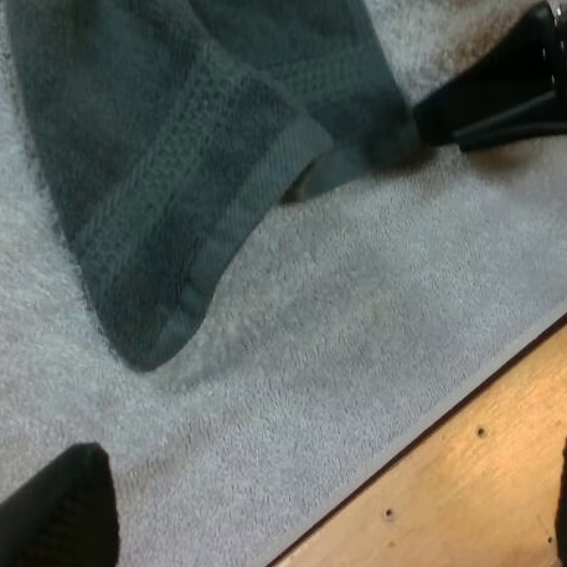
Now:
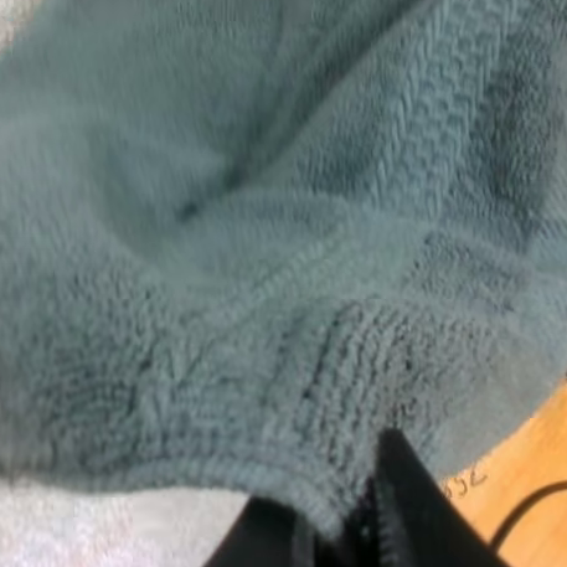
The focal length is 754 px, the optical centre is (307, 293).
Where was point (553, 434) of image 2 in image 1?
out of view
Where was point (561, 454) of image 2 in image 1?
out of view
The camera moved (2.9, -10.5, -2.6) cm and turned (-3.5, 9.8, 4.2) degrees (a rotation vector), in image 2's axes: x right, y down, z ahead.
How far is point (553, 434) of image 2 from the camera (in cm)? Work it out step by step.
In image 1: out of view, so can't triangulate
Depth ≈ 55.1 cm
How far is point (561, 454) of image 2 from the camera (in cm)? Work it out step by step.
In image 1: out of view, so can't triangulate
Depth ≈ 55.1 cm
